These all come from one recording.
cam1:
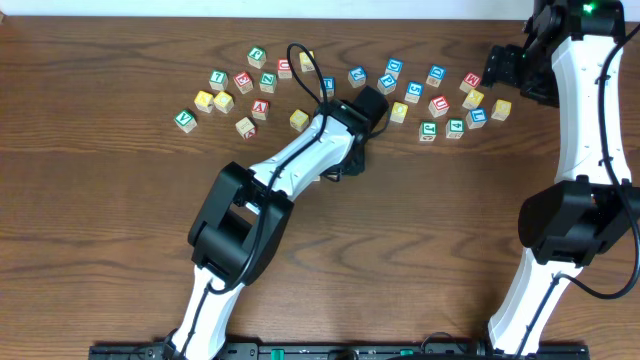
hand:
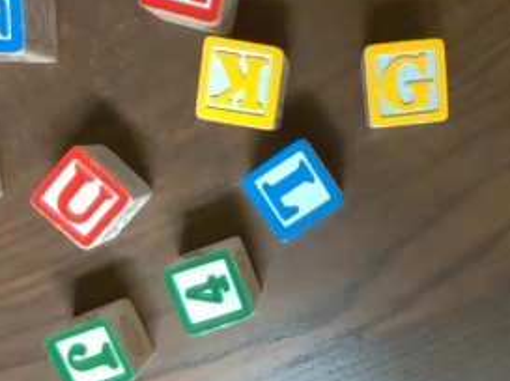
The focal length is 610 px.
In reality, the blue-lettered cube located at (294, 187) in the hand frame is 32mm wide.
